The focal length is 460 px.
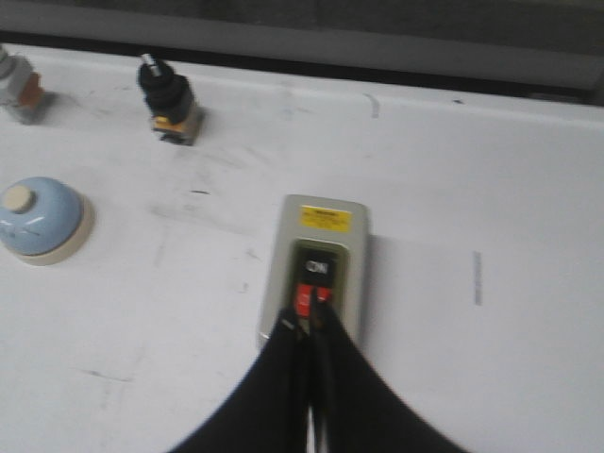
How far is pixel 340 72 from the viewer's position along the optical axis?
1.350 ft

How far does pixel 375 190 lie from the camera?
352 mm

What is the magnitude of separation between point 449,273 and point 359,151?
0.118 metres

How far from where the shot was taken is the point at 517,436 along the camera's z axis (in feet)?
0.880

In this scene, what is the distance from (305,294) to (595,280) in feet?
0.655

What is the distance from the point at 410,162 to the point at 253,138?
0.127 metres

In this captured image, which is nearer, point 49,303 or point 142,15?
point 49,303

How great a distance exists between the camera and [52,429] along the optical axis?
0.919ft

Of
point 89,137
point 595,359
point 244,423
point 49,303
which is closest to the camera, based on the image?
point 244,423

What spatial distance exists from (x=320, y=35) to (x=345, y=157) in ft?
0.337

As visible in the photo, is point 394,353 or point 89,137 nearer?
point 394,353

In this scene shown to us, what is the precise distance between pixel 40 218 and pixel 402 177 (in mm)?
257

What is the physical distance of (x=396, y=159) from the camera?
0.364m

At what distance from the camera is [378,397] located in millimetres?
74

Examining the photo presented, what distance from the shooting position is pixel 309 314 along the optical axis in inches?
4.15

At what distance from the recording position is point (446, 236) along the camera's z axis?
0.331 meters

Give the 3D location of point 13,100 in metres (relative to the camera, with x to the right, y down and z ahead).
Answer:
(-0.223, -0.090, 0.366)

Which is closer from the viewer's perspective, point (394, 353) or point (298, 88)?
point (394, 353)

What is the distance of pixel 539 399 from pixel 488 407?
0.101ft

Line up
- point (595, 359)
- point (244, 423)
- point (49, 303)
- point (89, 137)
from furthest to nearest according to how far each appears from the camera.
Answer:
point (89, 137) > point (49, 303) > point (595, 359) > point (244, 423)

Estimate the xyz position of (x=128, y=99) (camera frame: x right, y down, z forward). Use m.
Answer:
(-0.148, -0.101, 0.407)

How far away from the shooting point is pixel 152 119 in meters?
0.363

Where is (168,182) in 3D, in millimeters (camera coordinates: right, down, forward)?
(-102, -26, 363)
